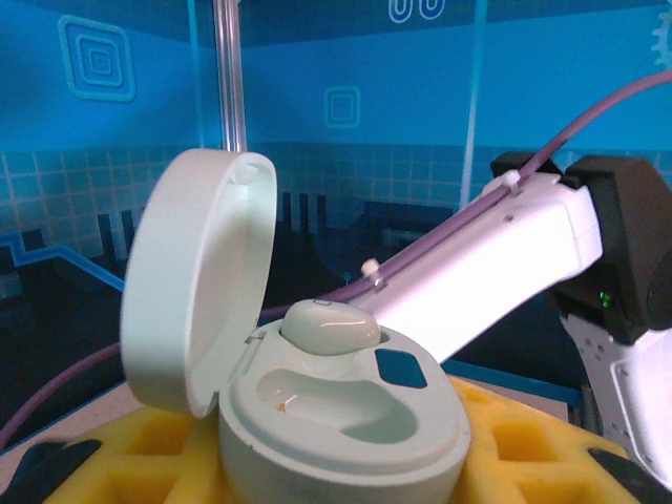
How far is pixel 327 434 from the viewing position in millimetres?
53

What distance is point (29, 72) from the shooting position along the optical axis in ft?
1.83

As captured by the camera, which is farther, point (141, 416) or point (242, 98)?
point (242, 98)

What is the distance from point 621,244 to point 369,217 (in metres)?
0.61

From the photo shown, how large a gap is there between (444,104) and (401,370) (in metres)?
0.70

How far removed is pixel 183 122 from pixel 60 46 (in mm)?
237

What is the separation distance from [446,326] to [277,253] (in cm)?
76.1

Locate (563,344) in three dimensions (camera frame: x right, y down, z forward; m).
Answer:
(0.397, 0.163, 0.707)

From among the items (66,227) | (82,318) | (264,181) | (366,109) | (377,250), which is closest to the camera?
(264,181)

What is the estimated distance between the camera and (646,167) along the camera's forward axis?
20.3 centimetres

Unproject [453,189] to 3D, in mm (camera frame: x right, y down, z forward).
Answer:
(209, -110, 730)

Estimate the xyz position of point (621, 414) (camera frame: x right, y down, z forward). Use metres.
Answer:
(0.219, 0.125, 0.310)

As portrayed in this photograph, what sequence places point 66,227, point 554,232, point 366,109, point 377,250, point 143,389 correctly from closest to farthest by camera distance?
point 143,389 < point 554,232 < point 66,227 < point 366,109 < point 377,250

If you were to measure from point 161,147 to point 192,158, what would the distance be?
78.8 cm

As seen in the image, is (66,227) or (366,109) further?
(366,109)

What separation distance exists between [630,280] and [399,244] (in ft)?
1.91

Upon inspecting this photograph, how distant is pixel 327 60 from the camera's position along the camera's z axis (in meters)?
0.77

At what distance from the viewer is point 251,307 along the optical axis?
93mm

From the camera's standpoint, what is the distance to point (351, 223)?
83.9cm

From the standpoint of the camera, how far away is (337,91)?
781 millimetres

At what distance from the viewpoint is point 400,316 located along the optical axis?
0.20 metres

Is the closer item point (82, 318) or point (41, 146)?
point (41, 146)

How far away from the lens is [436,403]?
64 mm
